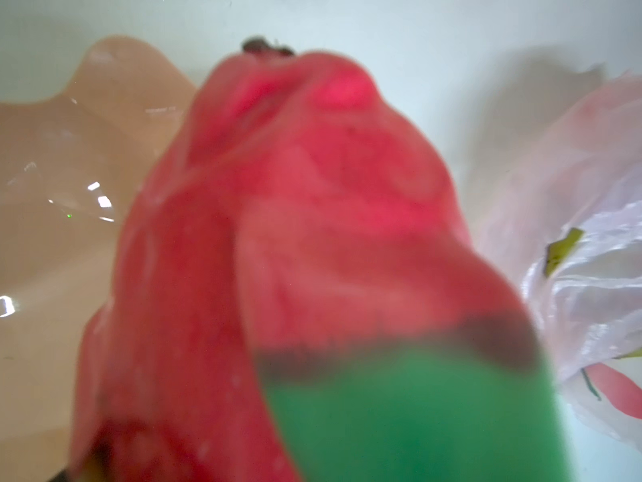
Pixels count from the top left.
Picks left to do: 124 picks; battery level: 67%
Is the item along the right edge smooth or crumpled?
Crumpled
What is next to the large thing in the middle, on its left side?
A shiny beige item with a wavy edge
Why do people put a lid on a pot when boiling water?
The lid keeps heat in, so the water boils sooner.
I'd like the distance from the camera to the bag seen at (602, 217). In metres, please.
about 0.207 meters
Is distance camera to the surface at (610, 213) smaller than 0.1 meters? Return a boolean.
false
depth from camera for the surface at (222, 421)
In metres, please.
about 0.081 meters
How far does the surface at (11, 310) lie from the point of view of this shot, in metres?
about 0.144 meters
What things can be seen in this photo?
A large red and green object, a shiny beige item, and a see-through plastic bag on a white surface.
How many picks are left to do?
124 picks
